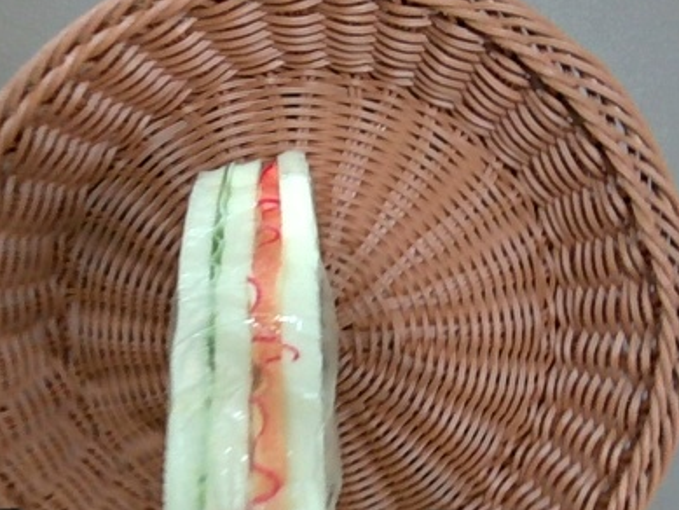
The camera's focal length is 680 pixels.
Question: Give the 3D distance separating the point at (145, 346) and the point at (611, 231). Measure in millimeters.
Answer: around 197 millimetres

Question: how far is it the point at (451, 383) to the point at (253, 144)
Measure in millimeters.
Answer: around 133 millimetres

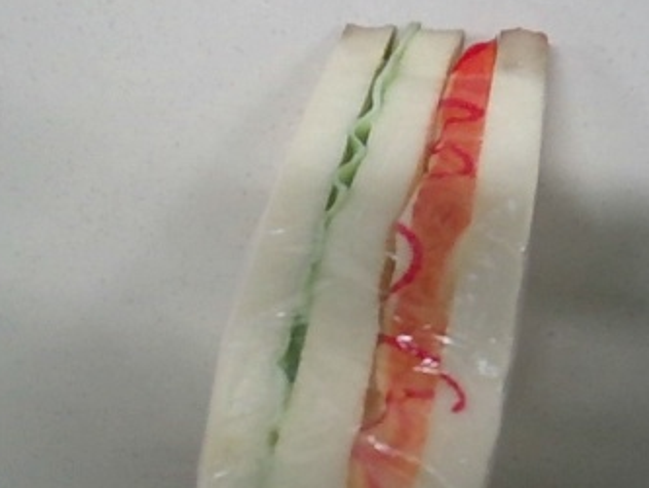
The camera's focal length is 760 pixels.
Question: Give the 3D distance separating the point at (464, 399) and the point at (375, 123). Measure in millimeters.
Answer: around 60 millimetres

Question: how far is it the point at (168, 69) to the point at (65, 108)
Measure in millimeters.
Answer: around 29 millimetres

